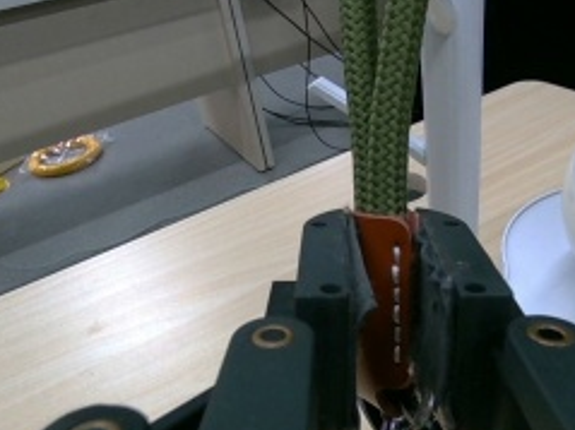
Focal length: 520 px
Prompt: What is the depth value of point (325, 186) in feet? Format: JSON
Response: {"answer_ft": 1.5}

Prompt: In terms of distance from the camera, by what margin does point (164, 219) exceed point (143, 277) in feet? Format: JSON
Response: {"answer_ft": 4.5}

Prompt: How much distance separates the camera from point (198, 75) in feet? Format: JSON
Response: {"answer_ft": 5.3}

